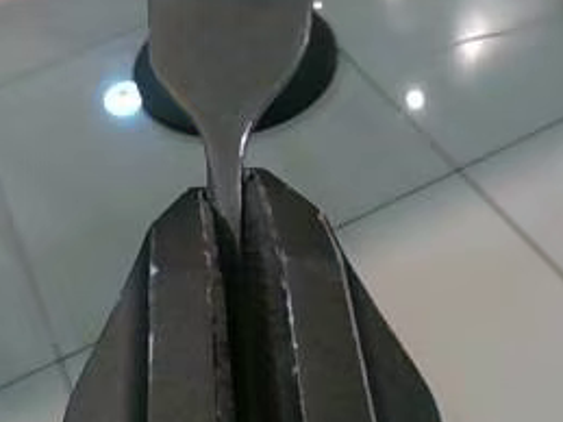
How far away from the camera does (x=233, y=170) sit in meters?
0.11

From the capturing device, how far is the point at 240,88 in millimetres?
115

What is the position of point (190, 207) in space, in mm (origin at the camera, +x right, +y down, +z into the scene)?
(-10, 0, 96)

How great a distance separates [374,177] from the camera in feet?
3.78

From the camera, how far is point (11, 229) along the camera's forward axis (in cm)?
116.7

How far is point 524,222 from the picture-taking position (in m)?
1.07

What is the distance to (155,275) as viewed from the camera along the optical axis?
0.273 ft

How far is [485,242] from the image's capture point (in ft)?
3.49

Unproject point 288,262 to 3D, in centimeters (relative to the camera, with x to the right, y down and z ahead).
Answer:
(0.0, 0.4, 8.4)

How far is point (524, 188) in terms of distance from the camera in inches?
43.69

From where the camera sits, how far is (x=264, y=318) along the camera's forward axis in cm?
8.2

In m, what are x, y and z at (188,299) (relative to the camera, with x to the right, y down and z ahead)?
(-0.008, 0.008, 0.080)
